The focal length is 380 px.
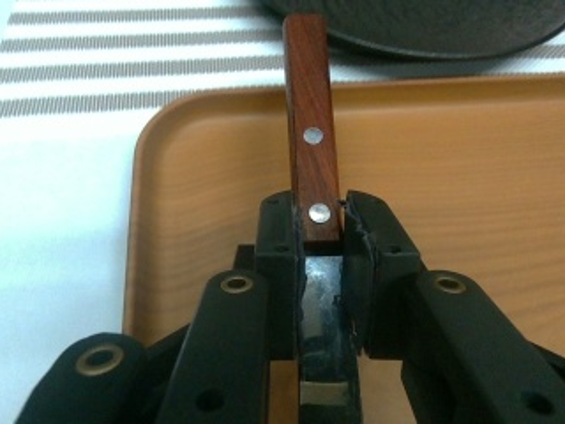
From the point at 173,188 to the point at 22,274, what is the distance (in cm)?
6.2

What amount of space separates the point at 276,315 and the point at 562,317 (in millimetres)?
121

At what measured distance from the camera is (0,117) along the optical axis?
17.3 centimetres

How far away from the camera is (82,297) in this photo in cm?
13.4

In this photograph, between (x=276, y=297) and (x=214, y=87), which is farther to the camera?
(x=214, y=87)

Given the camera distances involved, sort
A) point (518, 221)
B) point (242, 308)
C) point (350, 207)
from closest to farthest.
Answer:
point (242, 308) < point (350, 207) < point (518, 221)

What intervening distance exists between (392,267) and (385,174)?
9.7 centimetres

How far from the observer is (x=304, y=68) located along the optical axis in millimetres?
120

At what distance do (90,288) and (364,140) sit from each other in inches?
5.00

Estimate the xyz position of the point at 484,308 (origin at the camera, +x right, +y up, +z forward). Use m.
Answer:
(0.035, -0.017, 0.066)

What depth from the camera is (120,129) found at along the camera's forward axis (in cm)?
17.2

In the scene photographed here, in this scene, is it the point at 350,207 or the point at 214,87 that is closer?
the point at 350,207

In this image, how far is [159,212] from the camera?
0.486 feet

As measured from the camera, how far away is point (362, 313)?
8.0cm

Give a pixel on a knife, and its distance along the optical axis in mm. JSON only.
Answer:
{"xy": [311, 133], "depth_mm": 105}

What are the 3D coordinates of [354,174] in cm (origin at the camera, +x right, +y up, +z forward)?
(3.1, 1.6, 16.5)

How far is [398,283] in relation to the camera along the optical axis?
76mm

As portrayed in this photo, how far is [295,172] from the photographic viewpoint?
100mm
